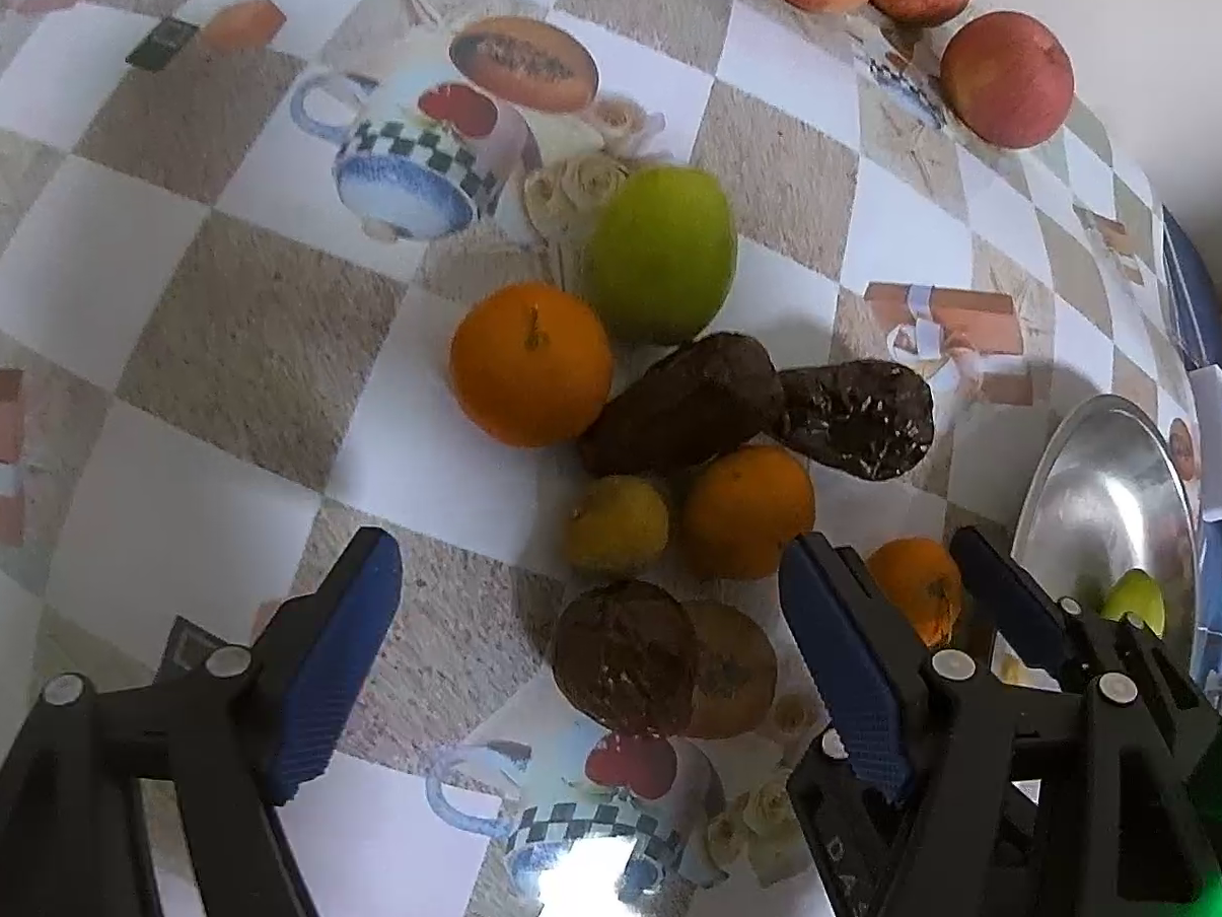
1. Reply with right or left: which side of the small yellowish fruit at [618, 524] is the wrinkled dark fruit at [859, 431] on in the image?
right
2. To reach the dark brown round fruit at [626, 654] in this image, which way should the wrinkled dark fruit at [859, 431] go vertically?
down
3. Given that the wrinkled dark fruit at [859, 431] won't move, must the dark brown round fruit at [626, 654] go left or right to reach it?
right
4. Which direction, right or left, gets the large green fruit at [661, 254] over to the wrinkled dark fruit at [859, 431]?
right
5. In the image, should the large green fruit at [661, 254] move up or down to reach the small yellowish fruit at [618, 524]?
down
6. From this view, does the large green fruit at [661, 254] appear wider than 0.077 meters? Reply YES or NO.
NO.
